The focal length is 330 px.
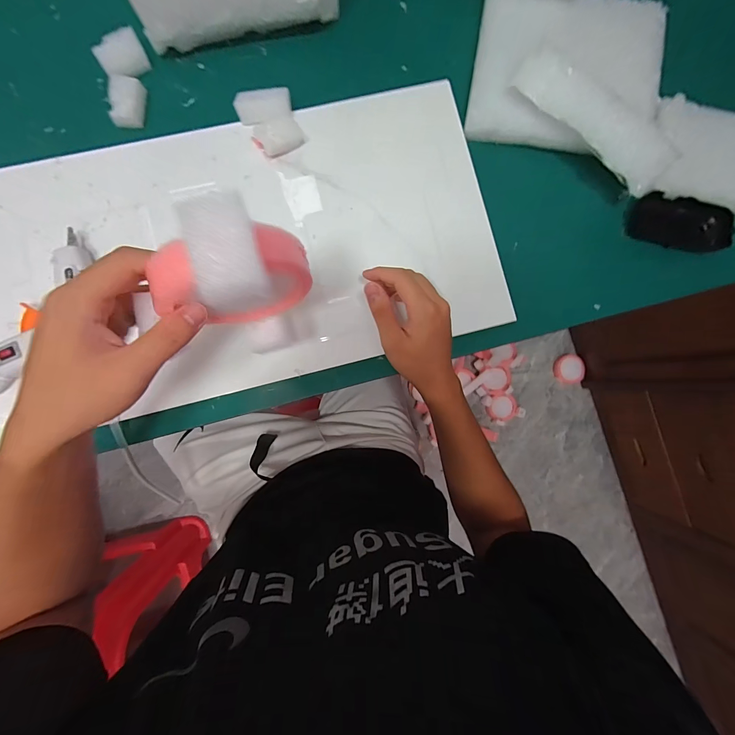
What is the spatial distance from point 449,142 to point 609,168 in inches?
7.21

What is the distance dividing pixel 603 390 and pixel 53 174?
1427mm

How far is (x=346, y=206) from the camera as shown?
1.252ft

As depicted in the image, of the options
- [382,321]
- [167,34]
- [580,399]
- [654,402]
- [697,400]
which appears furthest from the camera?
[580,399]

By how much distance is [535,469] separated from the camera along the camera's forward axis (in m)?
1.171

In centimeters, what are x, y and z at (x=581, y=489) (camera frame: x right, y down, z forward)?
(75.5, 43.0, 117.1)

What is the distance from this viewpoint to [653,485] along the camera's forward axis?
1015mm

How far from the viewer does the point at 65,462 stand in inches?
8.79

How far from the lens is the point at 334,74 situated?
409 mm

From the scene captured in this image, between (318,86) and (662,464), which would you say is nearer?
(318,86)

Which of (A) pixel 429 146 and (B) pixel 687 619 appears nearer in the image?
(A) pixel 429 146

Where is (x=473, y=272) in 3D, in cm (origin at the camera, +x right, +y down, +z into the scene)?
(12.3, -11.0, 38.8)

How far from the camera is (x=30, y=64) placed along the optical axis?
1.253ft

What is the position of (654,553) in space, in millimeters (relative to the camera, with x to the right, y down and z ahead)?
(929, 603, 1078)

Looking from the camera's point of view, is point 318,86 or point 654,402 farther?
point 654,402

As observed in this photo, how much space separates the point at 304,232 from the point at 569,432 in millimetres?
1205

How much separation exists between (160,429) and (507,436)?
1.079 m

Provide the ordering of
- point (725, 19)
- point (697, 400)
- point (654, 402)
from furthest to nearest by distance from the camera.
point (654, 402) > point (697, 400) > point (725, 19)

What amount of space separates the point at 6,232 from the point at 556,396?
138.8 cm

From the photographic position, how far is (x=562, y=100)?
0.363m

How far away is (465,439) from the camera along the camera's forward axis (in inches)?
14.08

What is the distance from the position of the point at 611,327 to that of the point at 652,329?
0.121 meters

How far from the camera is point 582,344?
3.882 feet
